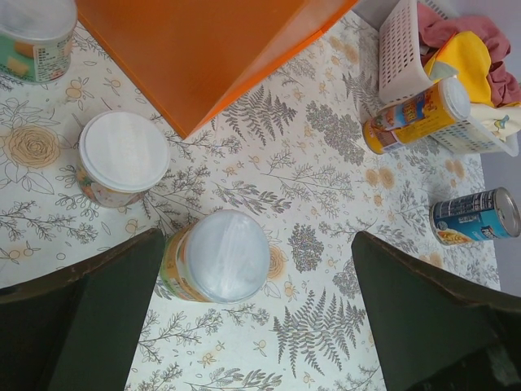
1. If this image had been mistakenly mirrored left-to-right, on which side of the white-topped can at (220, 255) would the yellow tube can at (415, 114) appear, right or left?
Left
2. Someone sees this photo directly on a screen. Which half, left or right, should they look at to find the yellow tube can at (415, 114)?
Right
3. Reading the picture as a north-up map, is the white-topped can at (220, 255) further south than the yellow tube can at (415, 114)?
Yes
